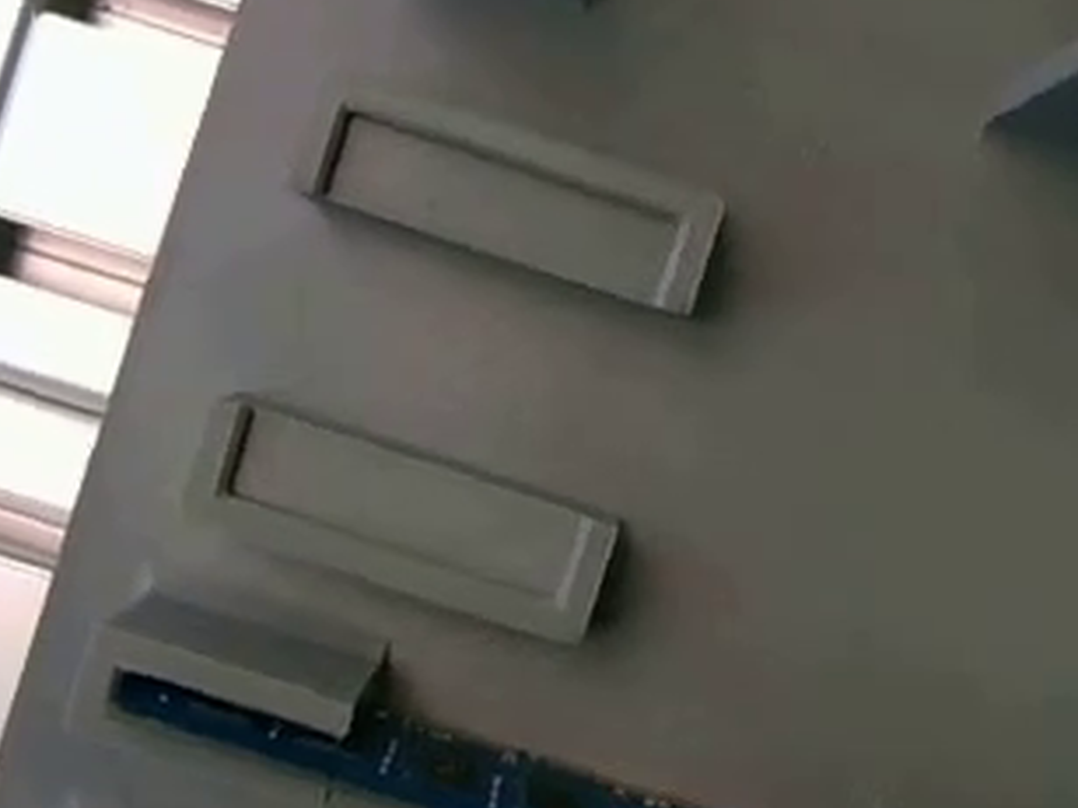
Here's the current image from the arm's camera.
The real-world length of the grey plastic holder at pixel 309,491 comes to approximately 56 mm.
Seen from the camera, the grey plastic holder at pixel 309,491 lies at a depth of 190 mm.
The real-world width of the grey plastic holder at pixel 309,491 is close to 19 mm.
